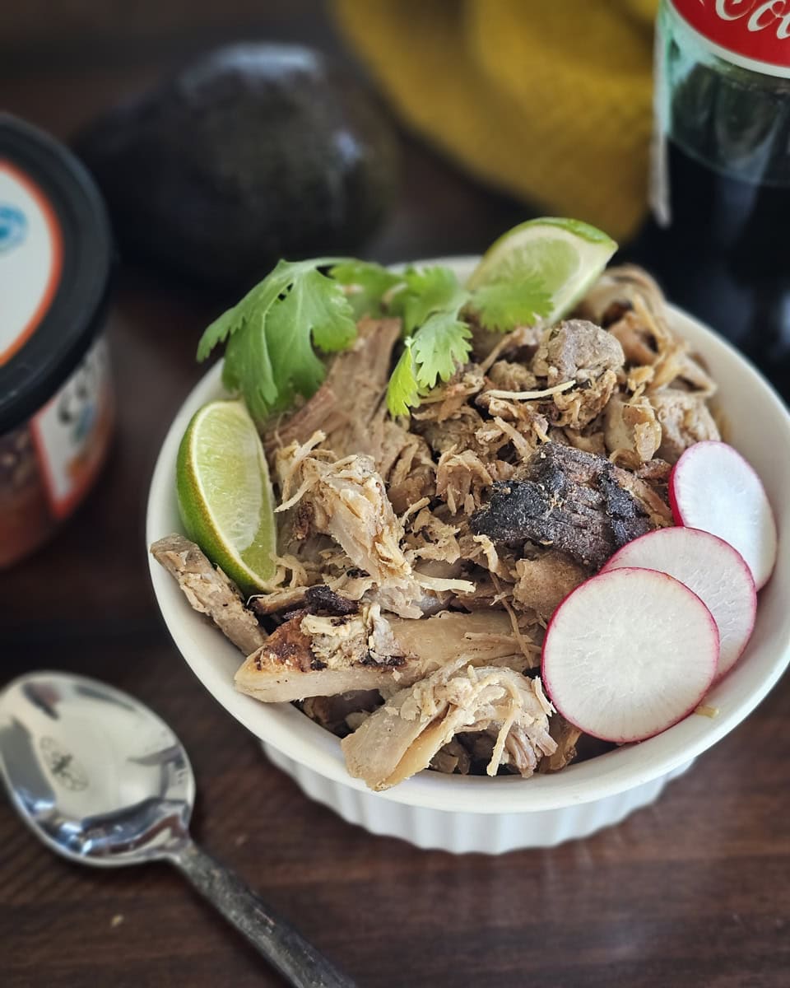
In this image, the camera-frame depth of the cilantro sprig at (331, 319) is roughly 15 in.
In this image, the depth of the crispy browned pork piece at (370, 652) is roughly 13 in.
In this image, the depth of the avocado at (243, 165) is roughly 19 in.
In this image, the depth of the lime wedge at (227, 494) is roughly 14 in.
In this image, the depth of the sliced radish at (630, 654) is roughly 13 in.
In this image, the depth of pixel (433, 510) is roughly 14 in.
